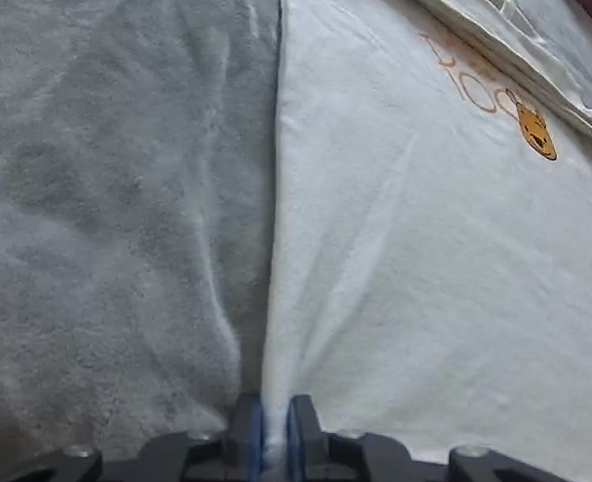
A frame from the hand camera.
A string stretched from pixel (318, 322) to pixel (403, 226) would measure 2.8 in.
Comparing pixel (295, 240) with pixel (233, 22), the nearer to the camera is pixel (295, 240).
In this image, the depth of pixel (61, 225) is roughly 5.7 in.
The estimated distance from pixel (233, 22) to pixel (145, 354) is 6.3 in.
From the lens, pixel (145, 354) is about 5.6 in away.
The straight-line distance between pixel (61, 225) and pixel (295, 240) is 3.2 in.
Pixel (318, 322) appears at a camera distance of 7.2 in.
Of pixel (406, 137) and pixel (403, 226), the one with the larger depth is pixel (406, 137).
